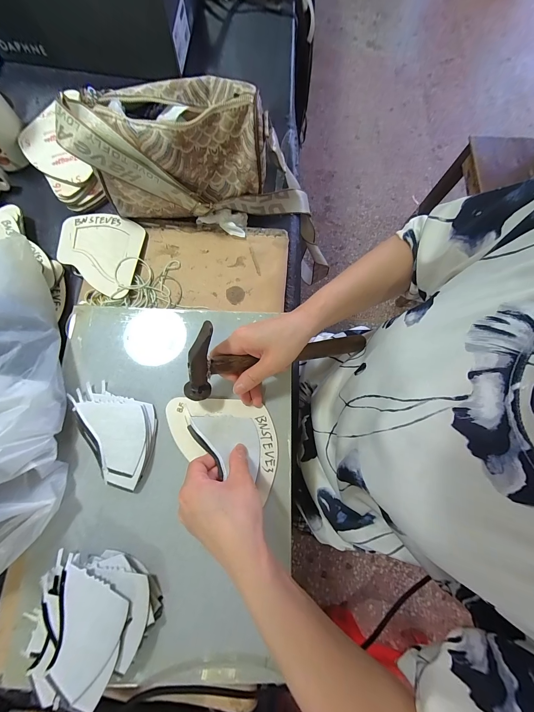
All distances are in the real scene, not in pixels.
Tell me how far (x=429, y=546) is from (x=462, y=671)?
84 mm

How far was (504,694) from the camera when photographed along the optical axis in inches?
6.86

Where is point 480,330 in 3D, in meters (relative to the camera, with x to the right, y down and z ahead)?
(0.157, -0.019, 0.199)

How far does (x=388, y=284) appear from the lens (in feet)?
1.086

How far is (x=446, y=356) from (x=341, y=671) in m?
0.251

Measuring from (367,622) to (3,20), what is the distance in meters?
1.631

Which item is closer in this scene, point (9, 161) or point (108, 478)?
point (108, 478)

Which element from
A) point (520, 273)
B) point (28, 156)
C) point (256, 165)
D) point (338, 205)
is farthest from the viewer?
point (338, 205)

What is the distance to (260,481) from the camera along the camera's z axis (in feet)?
1.026

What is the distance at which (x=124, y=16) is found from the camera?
0.395 m

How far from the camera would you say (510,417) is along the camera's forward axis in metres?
0.176

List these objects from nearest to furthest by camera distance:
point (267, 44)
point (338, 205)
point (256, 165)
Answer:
1. point (256, 165)
2. point (267, 44)
3. point (338, 205)

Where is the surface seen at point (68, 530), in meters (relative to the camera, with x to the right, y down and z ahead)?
(-0.220, 0.194, 0.299)

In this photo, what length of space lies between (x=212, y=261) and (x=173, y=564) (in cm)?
38.3

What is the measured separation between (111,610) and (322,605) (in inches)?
37.44

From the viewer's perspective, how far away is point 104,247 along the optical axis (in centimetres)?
39.0

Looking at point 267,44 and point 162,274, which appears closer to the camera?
point 162,274

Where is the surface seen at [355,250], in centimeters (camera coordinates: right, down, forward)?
(40.7, -48.3, 124.0)

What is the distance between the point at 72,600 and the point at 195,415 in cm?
19.9

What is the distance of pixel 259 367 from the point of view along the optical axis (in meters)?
0.291

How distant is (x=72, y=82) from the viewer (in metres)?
0.464

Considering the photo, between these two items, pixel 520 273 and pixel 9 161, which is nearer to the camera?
pixel 520 273

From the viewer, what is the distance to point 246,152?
34.6 centimetres
